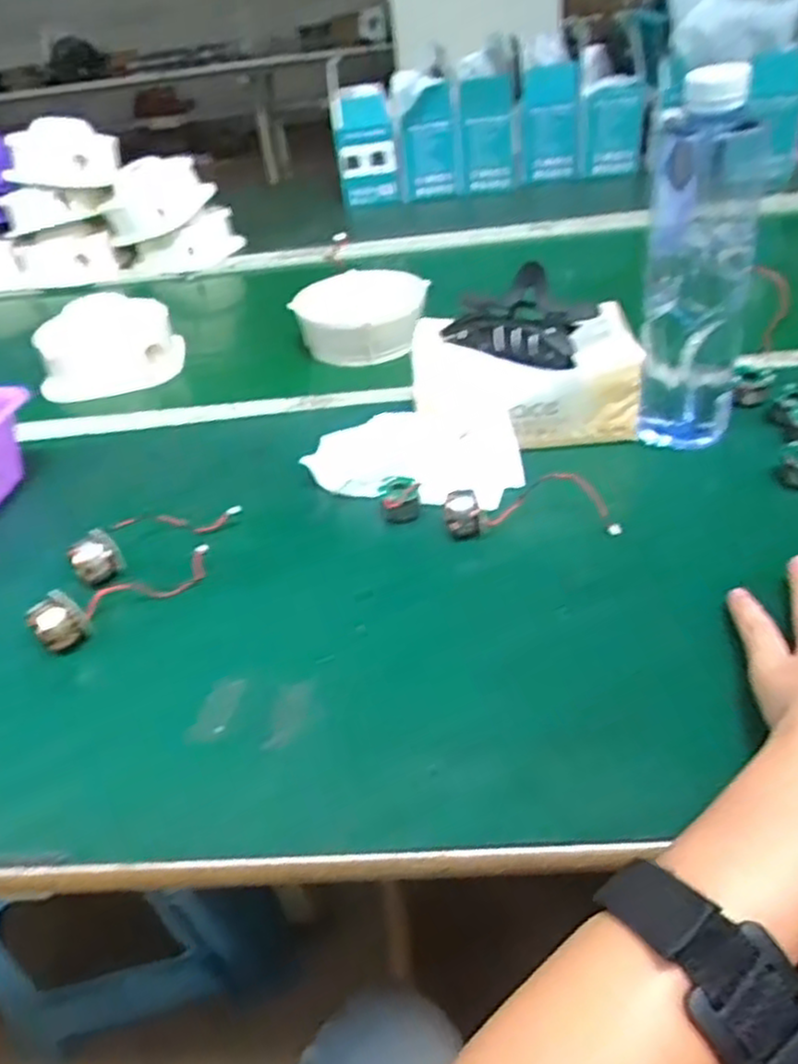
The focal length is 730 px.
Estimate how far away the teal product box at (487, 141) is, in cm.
111.0
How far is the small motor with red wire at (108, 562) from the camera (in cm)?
48.8
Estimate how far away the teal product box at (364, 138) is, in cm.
114.9
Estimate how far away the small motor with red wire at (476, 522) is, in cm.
45.5
